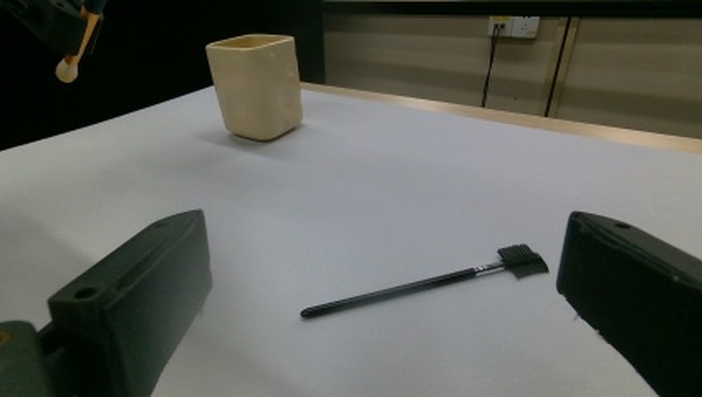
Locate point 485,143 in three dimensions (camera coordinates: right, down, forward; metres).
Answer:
(0.153, -0.062, 0.405)

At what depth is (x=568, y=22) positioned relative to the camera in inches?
48.95

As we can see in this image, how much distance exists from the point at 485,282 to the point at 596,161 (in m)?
0.22

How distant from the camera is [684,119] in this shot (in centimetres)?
120.9

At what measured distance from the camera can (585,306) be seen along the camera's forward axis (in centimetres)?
8.1

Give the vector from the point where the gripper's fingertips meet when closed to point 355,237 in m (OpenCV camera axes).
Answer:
(-0.005, 0.024, 0.167)

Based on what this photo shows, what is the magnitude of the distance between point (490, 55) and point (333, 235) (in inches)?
54.78

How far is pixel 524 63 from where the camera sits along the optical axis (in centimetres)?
136.5

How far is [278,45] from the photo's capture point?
1.321ft

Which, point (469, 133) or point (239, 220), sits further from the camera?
point (469, 133)

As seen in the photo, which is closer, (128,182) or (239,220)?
(239,220)

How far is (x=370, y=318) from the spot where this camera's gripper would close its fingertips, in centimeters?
12.1

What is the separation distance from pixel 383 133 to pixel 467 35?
120.1 centimetres

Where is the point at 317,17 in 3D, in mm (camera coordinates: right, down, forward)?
(-126, -687, 1364)

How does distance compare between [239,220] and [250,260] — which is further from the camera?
[239,220]

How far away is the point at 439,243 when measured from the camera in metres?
0.27

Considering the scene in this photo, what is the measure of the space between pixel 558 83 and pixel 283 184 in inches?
54.09

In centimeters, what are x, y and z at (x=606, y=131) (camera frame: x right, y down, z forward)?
(32.9, -8.5, 45.8)

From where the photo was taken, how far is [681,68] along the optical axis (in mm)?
1152

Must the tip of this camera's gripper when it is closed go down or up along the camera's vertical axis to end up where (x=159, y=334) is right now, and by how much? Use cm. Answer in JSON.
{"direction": "down", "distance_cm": 1.9}

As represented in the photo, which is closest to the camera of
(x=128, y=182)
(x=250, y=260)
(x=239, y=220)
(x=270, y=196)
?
(x=250, y=260)

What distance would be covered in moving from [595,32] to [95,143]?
58.26 inches

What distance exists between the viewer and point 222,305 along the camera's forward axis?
23.0 cm

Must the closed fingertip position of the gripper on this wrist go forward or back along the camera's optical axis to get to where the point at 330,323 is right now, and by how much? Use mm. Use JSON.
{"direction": "forward", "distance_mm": 100}

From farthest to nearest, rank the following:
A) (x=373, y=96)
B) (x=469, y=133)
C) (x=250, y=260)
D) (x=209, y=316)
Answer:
(x=373, y=96)
(x=469, y=133)
(x=250, y=260)
(x=209, y=316)

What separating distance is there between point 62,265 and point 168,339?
0.890 feet

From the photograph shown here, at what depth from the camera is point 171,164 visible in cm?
40.7
